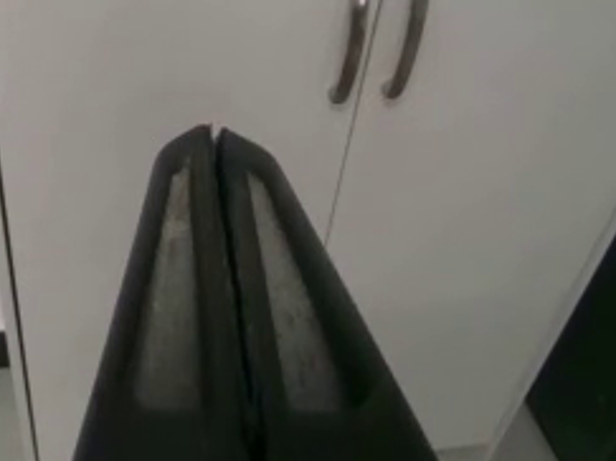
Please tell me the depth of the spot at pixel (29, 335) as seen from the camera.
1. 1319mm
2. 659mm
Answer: 2. 659mm
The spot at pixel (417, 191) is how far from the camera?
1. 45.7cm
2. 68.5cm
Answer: 2. 68.5cm
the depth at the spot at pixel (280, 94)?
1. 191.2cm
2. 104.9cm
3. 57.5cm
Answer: 3. 57.5cm
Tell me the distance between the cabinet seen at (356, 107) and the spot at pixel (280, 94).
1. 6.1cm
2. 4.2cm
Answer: 1. 6.1cm
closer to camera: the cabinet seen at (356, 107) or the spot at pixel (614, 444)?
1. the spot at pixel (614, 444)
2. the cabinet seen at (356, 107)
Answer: 2. the cabinet seen at (356, 107)
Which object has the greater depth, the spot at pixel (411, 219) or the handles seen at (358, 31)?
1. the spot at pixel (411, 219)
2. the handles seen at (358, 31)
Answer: 1. the spot at pixel (411, 219)
